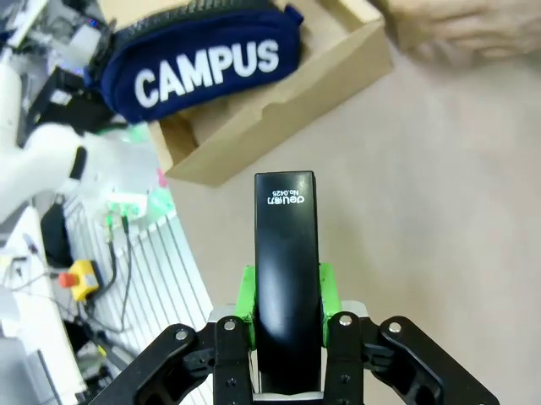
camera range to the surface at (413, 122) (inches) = 10.6
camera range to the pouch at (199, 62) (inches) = 10.9
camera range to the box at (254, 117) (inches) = 10.1
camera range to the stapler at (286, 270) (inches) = 4.8
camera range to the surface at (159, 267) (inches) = 22.5
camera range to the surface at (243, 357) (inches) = 3.6
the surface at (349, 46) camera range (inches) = 8.7
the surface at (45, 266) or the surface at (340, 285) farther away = surface at (45, 266)
